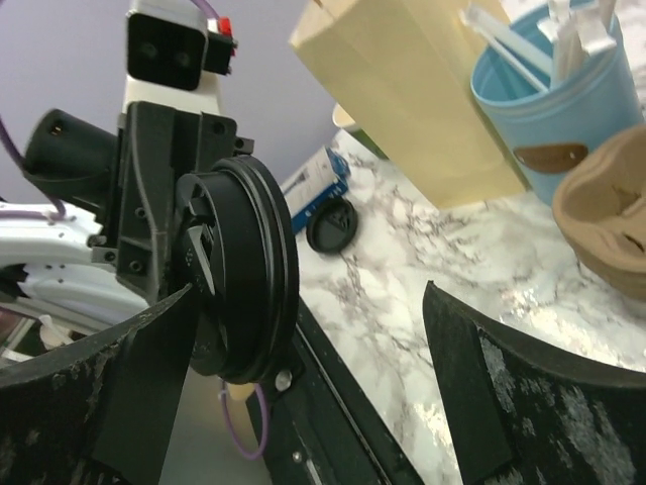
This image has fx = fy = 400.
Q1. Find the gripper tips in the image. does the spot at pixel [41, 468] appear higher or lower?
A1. Lower.

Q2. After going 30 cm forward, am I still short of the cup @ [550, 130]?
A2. No.

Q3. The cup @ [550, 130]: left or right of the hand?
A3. right

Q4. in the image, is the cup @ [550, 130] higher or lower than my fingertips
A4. Higher.

